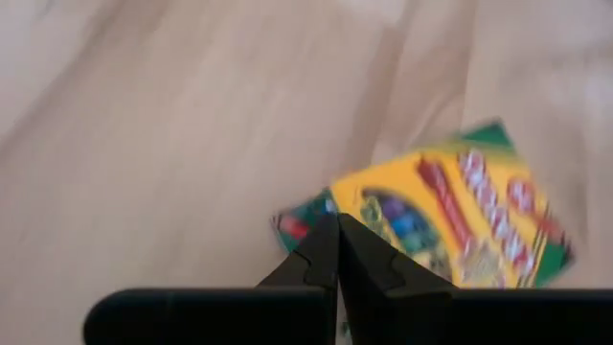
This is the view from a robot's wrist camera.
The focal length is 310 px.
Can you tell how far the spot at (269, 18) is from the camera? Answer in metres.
0.161

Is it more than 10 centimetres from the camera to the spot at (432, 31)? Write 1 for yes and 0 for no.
1

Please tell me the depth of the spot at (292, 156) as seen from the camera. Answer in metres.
0.141

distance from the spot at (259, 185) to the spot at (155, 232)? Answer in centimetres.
4.4

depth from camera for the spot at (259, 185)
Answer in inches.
5.3

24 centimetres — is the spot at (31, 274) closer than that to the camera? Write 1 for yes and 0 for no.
1

